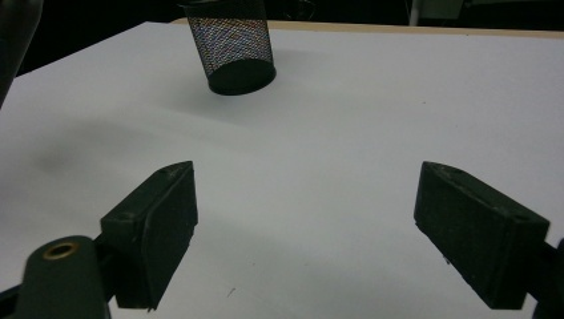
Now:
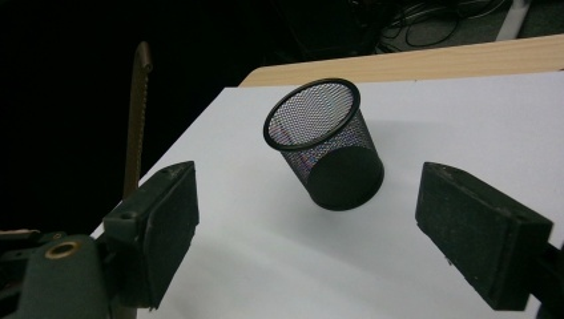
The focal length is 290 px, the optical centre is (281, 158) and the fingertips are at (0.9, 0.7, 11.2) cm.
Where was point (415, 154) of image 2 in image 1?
[307, 69]
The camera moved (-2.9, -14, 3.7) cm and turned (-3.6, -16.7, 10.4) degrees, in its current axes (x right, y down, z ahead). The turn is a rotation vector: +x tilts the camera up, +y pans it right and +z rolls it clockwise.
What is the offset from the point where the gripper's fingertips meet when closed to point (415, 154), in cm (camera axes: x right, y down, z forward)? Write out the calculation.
Same point in image 1: (307, 69)
Lens distortion: small
With the camera's turn undone = (307, 69) rotated by (3.6, 16.7, -10.4) degrees = (378, 30)
Parallax in y = 30 − 154 = -124 px
Pixels from centre = 30 − 158 = -128 px
Depth = (focal length × move down − pixels from centre × move ahead) / parallax = (290 × (-14) − (-128) × 3.7) / (-124) = (-4060 − (-473.6)) / (-124) = -3586.4 / (-124) = 28.9 cm
Right of the camera = (x − centre x) × depth / focal length = (415 − 281) × 28.9 / 290 = 13.4 cm
Down from the camera = (y − centre y) × depth / focal length = (154 − 158) × 28.9 / 290 = -0.4 cm
Offset = (right, down, depth) − fingertips = (13.4, -0.4, 28.9) − (0.9, 0.7, 11.2) = (12.5, -1.1, 17.7) cm
Between the fingers? no
